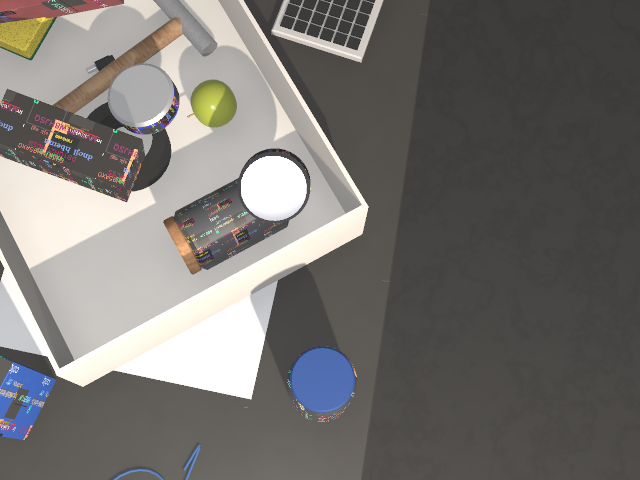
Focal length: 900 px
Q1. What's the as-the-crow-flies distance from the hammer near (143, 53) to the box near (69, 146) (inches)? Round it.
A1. 9

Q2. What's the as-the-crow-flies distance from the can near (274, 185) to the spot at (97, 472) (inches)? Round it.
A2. 16

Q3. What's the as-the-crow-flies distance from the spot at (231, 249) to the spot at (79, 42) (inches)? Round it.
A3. 15

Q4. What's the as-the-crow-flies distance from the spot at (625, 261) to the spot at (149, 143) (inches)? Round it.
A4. 51

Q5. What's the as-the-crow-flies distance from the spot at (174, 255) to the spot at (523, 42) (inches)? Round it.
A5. 54

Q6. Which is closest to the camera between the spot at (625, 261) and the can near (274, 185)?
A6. can near (274, 185)

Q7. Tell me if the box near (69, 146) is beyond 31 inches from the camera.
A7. yes

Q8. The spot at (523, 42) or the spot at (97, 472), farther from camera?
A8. spot at (523, 42)

